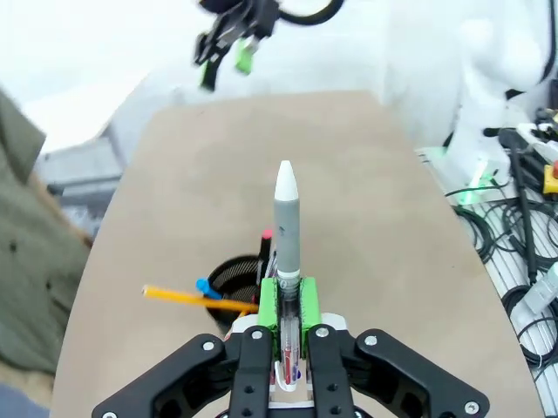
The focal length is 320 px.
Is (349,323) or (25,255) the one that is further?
(25,255)

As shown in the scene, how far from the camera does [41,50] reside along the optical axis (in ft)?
4.35

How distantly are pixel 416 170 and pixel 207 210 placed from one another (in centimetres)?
37.4

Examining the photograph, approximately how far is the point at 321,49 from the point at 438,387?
5.686 ft

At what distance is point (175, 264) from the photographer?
42.4 centimetres

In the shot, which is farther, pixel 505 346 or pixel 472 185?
pixel 472 185

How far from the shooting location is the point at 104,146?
1.84 meters

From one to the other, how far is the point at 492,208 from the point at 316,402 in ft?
2.51

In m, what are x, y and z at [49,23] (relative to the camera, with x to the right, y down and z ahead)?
(-1.326, -1.102, 1.226)

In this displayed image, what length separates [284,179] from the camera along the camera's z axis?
0.394 feet

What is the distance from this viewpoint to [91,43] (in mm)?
1378

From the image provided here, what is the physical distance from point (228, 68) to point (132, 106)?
0.64 meters

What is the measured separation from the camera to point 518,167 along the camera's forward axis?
2.234 feet

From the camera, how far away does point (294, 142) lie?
2.030 ft

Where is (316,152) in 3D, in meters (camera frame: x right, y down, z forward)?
(0.071, -0.115, 0.588)

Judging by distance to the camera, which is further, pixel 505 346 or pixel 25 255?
pixel 25 255

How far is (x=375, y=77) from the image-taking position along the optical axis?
64.02 inches

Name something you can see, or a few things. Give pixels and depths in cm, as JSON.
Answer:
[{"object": "grey-and-white pen", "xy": [288, 219], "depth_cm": 12.2}]
